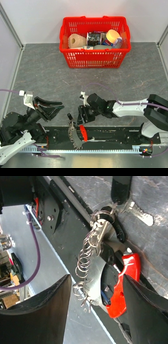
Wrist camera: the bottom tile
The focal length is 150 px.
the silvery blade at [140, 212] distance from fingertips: 77 mm
